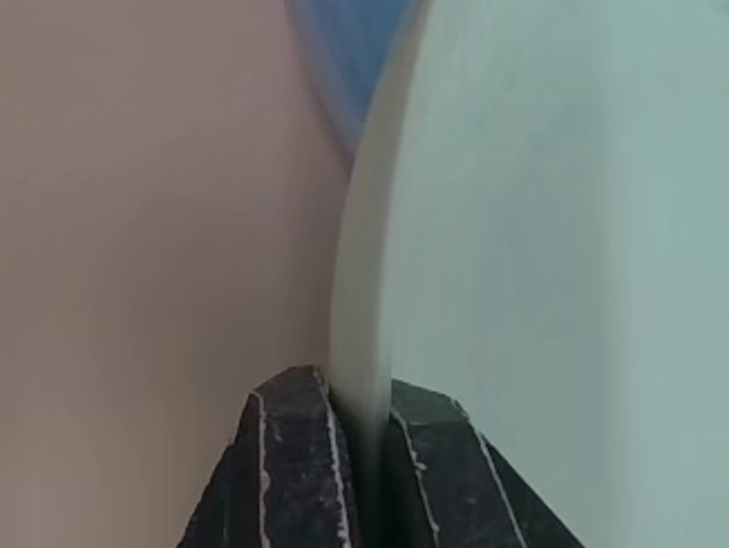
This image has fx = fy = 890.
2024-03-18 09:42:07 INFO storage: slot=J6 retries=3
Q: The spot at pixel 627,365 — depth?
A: 13.4 centimetres.
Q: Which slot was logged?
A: The logged slot was J6.
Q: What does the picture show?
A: Two dark gripper fingers close around the edge of a pale mint green, plate-like object, with something blue behind it and a pinkish-brown area to the left.
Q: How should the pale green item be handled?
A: Keep a firm but gentle grip on its rim so it doesn't slip or get damaged.
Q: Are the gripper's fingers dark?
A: Yes, they're dark.
